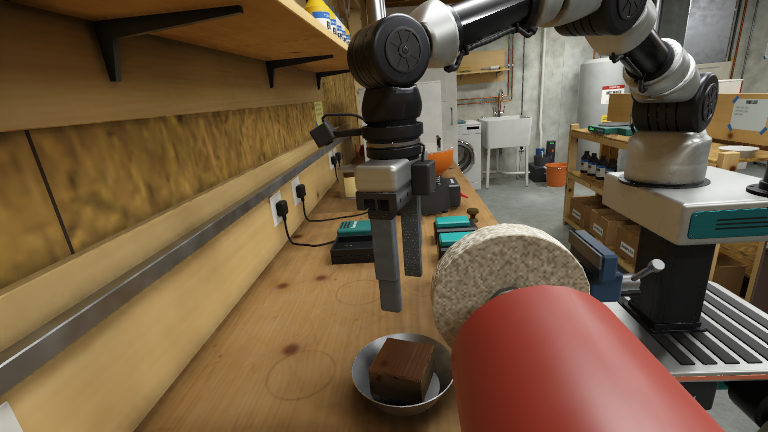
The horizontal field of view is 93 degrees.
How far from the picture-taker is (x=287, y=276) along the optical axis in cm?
85.6

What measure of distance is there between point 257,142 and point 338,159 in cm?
88.0

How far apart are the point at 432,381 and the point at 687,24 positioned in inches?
204.64

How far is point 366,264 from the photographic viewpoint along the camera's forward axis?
0.88 metres

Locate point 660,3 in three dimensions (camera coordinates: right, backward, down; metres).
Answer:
(3.144, -4.155, -2.416)

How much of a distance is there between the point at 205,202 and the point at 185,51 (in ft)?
0.89

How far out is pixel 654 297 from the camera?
82.9cm

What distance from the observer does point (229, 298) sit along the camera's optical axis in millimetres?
727

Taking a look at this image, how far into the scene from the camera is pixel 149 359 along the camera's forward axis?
1.654 feet

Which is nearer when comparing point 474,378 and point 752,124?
point 474,378

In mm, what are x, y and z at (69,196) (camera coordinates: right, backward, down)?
(-366, -426, -23)

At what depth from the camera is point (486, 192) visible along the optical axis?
459.5 cm

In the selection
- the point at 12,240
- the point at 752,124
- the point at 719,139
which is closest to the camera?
the point at 12,240

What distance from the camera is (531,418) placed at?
0.17 meters

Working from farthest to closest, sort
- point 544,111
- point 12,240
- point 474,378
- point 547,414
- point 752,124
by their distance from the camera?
point 544,111
point 752,124
point 12,240
point 474,378
point 547,414

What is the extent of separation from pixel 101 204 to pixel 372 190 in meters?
0.36

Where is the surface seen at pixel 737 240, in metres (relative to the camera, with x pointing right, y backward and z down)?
(0.620, -0.641, 0.043)

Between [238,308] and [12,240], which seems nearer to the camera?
[12,240]

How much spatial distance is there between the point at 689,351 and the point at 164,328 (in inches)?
39.58

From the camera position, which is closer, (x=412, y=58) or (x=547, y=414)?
(x=547, y=414)

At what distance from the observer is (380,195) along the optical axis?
37.5 centimetres

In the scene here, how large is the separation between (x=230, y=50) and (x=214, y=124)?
17.3 cm

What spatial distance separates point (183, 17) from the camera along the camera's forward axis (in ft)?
1.49
